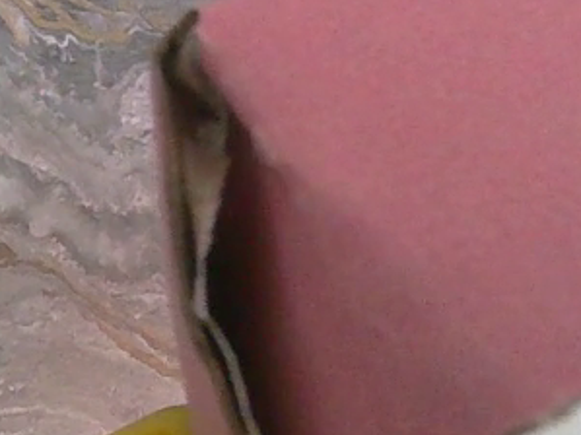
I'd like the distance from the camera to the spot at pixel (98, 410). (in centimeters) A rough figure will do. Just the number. 23
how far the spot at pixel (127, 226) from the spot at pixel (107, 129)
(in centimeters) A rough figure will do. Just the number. 3
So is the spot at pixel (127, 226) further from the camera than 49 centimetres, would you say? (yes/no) no
